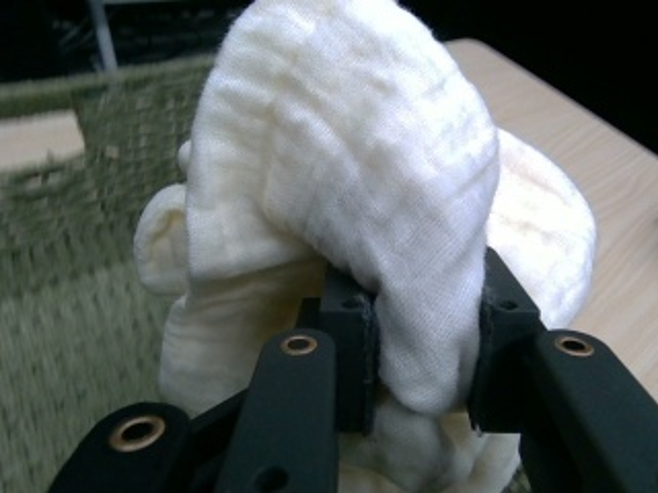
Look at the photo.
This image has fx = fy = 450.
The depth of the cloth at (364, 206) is 78 mm.
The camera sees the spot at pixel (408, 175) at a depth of 74 mm.
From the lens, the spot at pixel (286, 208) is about 86 mm away.
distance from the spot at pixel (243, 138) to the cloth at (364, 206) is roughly 28 mm
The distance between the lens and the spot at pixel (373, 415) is 83 mm.
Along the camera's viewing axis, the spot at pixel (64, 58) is 1514 mm out.
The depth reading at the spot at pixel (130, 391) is 265 mm.
